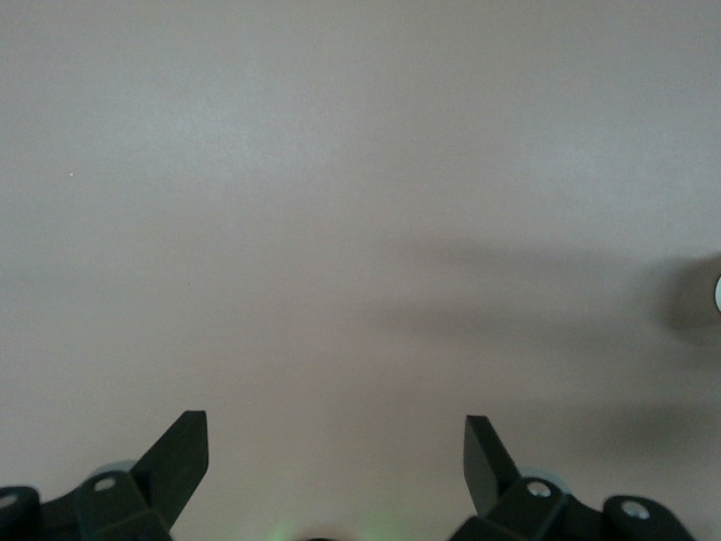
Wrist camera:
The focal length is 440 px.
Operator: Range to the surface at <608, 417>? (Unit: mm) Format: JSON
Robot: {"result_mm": 648}
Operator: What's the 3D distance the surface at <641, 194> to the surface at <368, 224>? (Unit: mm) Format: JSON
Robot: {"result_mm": 371}
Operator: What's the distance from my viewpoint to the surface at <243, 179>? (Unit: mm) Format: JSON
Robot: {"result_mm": 580}
